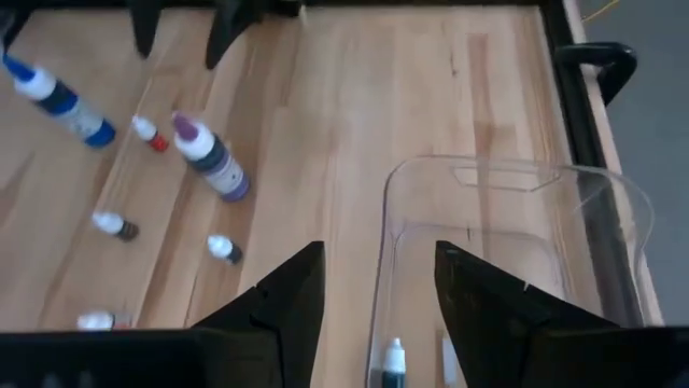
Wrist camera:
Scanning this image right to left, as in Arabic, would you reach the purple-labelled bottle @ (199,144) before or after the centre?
after
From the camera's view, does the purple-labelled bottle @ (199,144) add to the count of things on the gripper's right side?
no
